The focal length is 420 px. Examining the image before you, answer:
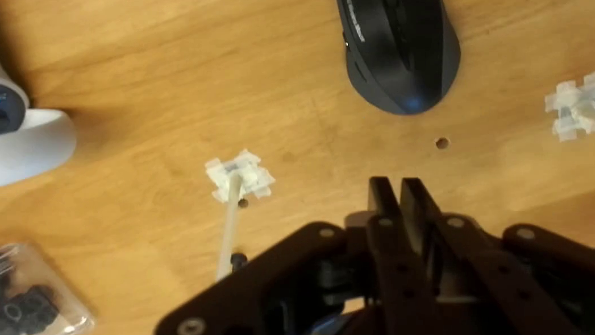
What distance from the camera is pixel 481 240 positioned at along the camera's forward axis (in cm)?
11.6

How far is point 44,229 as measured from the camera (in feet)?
1.141

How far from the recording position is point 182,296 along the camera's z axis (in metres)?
0.387

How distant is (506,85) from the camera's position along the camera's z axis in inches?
10.96

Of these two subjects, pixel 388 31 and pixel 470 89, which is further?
pixel 470 89

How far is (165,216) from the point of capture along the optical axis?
0.341 m

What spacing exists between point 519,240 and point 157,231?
0.295 meters

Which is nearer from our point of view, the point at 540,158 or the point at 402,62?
the point at 402,62

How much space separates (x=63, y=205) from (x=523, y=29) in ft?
1.167

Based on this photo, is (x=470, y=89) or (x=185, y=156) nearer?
(x=470, y=89)

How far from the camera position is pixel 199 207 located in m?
0.336

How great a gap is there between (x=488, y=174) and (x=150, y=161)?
0.256 metres

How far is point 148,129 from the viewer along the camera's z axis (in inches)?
11.81

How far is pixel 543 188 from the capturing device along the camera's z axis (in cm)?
32.2

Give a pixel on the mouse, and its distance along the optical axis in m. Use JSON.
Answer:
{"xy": [400, 36], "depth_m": 0.229}

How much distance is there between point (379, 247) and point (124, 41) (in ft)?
0.754

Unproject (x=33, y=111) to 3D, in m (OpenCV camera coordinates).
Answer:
(-0.176, -0.038, 0.286)

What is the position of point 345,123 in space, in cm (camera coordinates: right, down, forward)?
(3.5, -3.2, 29.5)
